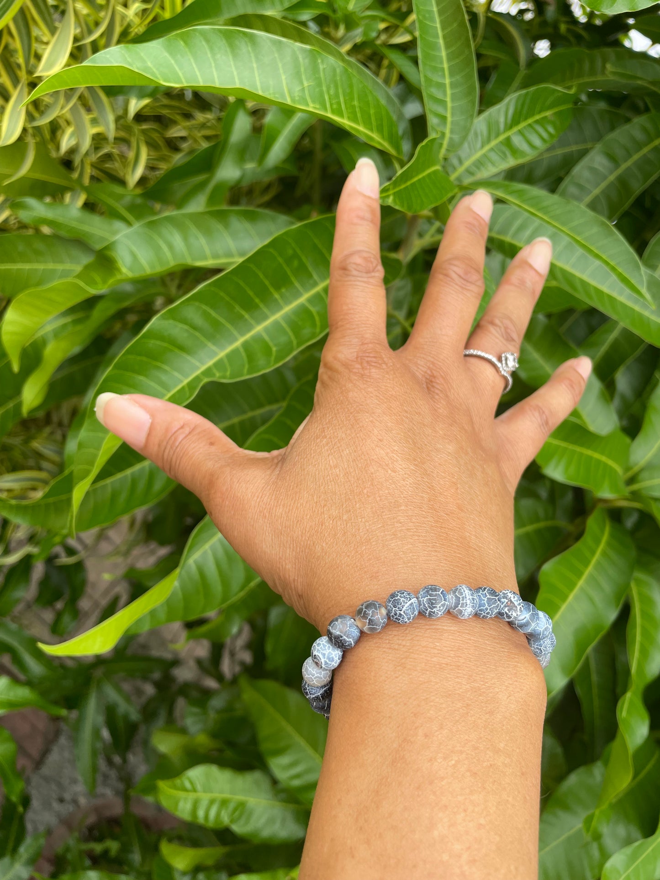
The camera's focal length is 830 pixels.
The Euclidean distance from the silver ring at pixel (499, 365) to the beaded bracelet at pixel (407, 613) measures 12.2cm.
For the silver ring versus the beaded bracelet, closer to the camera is the beaded bracelet.
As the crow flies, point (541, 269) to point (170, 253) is 14.0cm.
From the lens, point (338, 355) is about 27.8cm away.
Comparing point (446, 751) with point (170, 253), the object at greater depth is point (170, 253).
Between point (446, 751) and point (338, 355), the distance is 12.9cm.
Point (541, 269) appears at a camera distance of 31.5cm.
